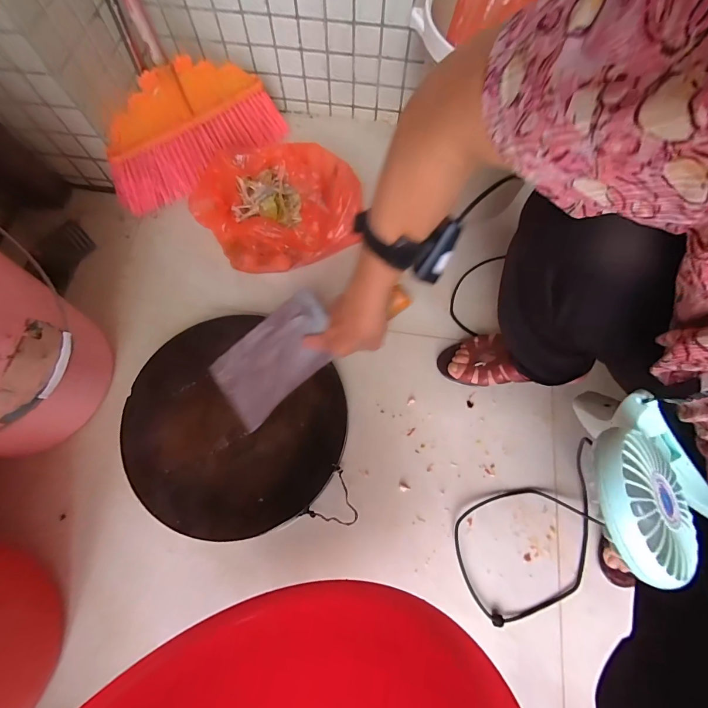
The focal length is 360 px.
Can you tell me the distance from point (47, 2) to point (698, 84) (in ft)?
2.452

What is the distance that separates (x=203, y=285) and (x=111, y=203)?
283mm

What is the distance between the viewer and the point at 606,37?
0.141m

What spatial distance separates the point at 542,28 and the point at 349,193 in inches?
18.63

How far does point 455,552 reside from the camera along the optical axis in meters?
0.518

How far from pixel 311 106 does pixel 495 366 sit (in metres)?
0.678

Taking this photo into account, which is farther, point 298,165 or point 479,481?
point 298,165

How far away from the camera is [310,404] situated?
0.559 metres

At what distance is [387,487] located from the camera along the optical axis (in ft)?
1.792

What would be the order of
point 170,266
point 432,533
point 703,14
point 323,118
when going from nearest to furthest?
point 703,14 → point 432,533 → point 170,266 → point 323,118

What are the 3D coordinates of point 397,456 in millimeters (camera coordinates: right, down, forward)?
(69, 162, 566)

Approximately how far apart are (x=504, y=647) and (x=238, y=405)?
485 mm

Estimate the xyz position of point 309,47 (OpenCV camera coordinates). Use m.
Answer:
(-0.085, -0.579, 0.676)

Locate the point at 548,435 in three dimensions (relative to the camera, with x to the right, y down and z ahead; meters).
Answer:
(0.315, 0.131, 0.579)

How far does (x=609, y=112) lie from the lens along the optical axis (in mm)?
141

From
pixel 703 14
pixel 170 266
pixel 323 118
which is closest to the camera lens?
pixel 703 14

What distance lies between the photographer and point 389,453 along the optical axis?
0.566 m

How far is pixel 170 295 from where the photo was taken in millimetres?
675

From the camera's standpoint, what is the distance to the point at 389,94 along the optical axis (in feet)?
2.411

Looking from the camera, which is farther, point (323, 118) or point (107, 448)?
point (323, 118)

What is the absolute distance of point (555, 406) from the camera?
1.927 ft

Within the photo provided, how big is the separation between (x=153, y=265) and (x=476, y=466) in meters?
0.678
